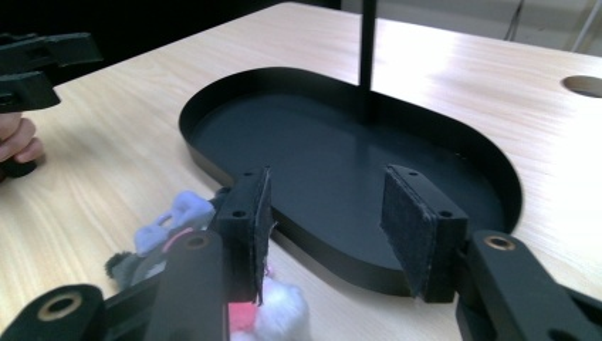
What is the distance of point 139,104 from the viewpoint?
1.225 ft

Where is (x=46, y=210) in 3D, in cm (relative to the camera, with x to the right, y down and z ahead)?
(-20.9, 3.4, 25.1)

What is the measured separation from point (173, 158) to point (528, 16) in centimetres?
138.1

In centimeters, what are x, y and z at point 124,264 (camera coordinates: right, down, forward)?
(-10.5, 5.6, 18.2)

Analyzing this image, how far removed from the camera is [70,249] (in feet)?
0.72

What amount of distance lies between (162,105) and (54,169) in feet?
0.42

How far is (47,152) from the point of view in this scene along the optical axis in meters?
0.31

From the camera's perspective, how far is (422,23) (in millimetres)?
1411

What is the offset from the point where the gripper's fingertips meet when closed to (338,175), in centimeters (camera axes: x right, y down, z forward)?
(2.2, -0.2, 14.1)

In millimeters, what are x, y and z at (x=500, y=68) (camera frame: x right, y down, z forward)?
(239, -121, 366)

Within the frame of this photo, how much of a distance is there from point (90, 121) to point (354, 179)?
31.1cm

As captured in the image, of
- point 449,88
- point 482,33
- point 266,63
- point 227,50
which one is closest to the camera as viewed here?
point 449,88

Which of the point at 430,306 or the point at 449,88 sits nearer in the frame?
the point at 430,306

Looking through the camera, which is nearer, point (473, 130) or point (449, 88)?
point (473, 130)

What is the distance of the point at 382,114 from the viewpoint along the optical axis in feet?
0.94

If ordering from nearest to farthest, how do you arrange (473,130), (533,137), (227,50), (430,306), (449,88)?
1. (430,306)
2. (473,130)
3. (533,137)
4. (449,88)
5. (227,50)

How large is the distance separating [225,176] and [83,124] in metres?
0.23

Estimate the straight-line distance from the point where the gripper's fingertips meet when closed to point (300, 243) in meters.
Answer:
0.10

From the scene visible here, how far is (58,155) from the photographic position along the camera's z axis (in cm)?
30.8

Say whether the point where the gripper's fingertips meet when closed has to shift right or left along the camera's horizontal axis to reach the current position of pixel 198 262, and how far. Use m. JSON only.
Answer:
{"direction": "left", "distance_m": 0.029}

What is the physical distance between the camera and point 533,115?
0.29 meters

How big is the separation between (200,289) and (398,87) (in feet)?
1.14

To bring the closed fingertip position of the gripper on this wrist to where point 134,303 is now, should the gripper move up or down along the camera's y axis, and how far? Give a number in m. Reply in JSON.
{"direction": "down", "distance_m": 0.020}

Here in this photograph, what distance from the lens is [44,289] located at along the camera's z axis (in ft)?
0.65

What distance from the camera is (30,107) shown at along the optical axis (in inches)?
8.15

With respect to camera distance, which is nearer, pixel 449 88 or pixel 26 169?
pixel 26 169

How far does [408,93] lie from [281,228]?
8.96 inches
